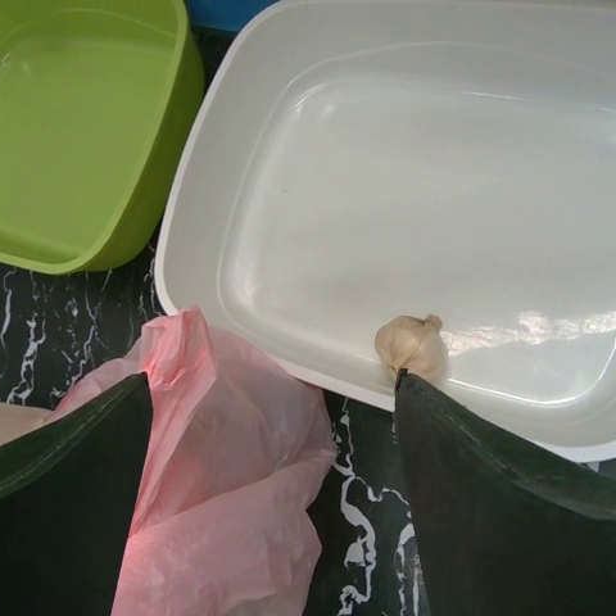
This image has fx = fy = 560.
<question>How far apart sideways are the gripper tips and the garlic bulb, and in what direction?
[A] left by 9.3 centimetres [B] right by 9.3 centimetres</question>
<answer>[B]</answer>
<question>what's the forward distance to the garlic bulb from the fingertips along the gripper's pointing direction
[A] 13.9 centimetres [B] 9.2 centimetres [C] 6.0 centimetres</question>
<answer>[A]</answer>
